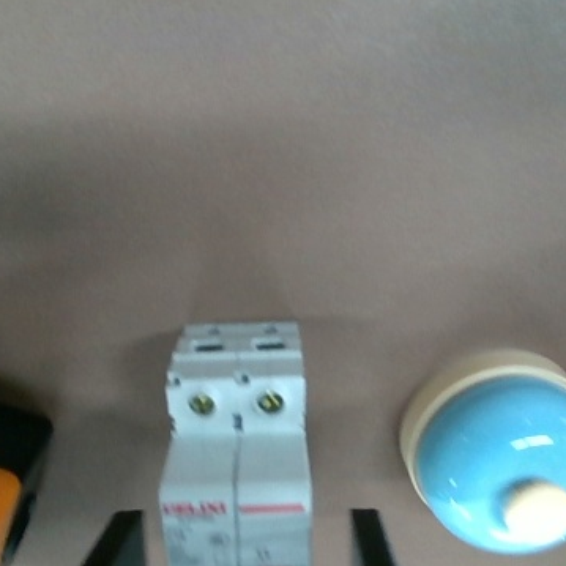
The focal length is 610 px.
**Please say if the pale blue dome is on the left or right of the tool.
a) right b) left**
a

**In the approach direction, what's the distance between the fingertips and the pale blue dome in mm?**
10 millimetres.

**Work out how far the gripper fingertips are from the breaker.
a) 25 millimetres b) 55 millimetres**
a

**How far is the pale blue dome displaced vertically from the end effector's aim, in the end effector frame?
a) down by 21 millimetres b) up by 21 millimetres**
b

